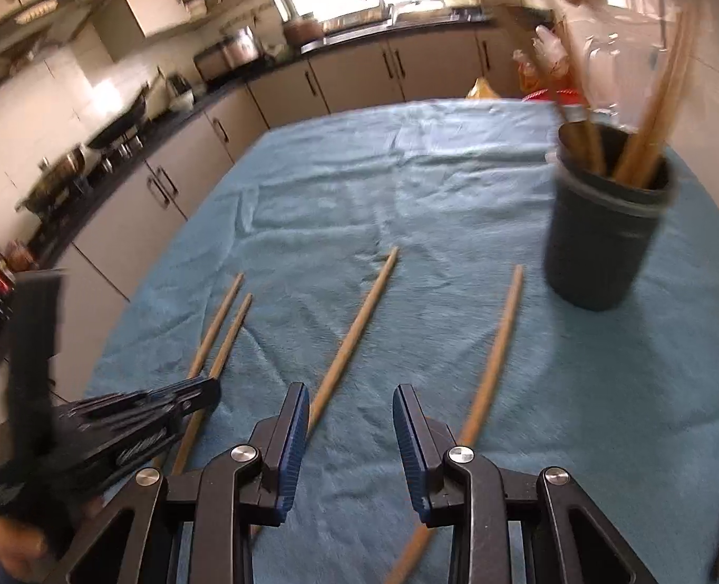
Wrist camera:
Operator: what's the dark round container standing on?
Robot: the dark container is standing on the cloth-covered table.
Operator: Can you tell if the spot at (238, 388) is more than 90 millimeters away from the camera? Reply YES or NO.
Robot: YES
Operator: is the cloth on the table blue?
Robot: yes, it's blue
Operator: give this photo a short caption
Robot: a gripper reaches over a table in a kitchen where wooden sticks are laid out.
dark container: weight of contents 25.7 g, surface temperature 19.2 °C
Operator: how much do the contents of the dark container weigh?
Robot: the contents of the dark container weigh 25.7 g.
